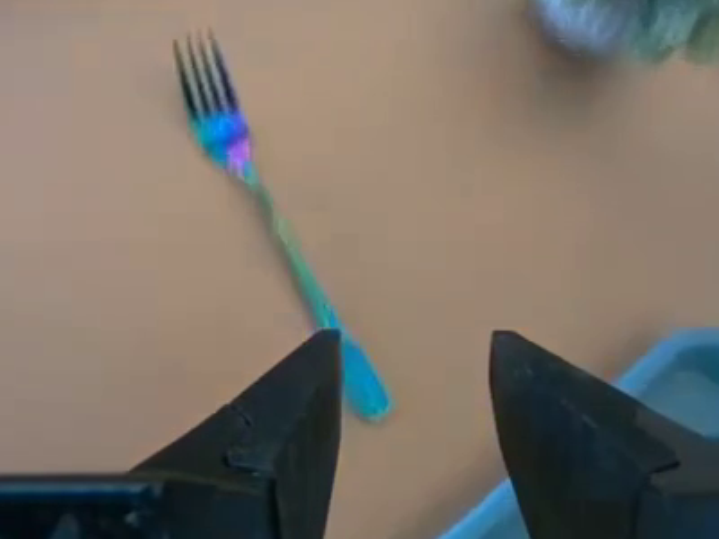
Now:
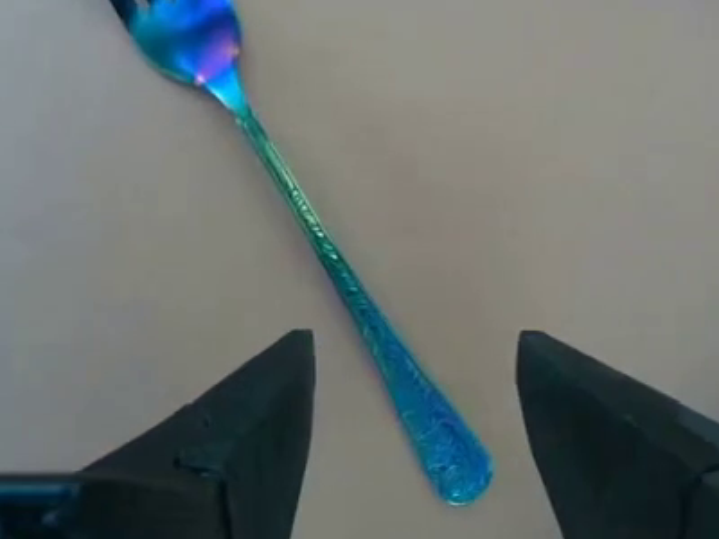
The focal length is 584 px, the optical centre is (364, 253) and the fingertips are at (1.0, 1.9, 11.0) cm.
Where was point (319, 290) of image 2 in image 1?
[287, 292]
